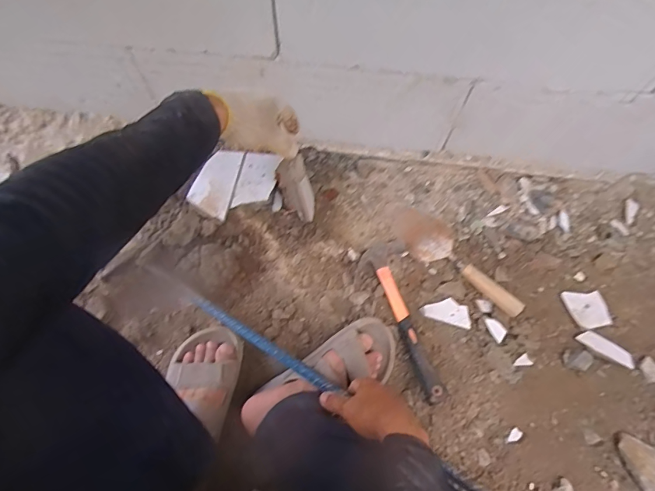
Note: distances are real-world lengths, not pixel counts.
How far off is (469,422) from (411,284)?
0.251 metres

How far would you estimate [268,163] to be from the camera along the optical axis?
793mm

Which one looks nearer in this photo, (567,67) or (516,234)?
(567,67)

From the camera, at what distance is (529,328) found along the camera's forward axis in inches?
28.74

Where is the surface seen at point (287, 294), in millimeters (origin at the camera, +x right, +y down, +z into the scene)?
(-76, 92, 740)

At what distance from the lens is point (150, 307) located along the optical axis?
0.721m

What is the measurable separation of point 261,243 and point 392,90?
1.224ft

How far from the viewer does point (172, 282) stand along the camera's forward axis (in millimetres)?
741

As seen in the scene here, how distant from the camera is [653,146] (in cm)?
74.3

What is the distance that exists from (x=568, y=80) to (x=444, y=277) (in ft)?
1.255

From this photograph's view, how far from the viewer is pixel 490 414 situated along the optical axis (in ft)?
2.239

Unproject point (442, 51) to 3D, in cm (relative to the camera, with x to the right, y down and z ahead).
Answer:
(17.9, -30.3, 62.0)

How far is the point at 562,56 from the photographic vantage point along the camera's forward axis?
613mm

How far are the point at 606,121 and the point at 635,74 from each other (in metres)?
0.097

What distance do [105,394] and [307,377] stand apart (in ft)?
0.941

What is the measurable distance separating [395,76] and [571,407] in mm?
645

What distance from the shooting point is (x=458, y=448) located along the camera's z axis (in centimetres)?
65.6

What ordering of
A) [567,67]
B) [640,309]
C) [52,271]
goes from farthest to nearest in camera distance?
1. [640,309]
2. [567,67]
3. [52,271]

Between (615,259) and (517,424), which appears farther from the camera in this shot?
(615,259)

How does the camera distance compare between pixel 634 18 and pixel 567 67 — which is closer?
pixel 634 18

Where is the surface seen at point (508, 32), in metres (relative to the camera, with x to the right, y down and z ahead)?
(0.263, -0.310, 0.582)

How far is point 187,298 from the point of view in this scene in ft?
2.384

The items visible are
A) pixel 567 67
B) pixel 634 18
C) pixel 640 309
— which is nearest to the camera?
pixel 634 18
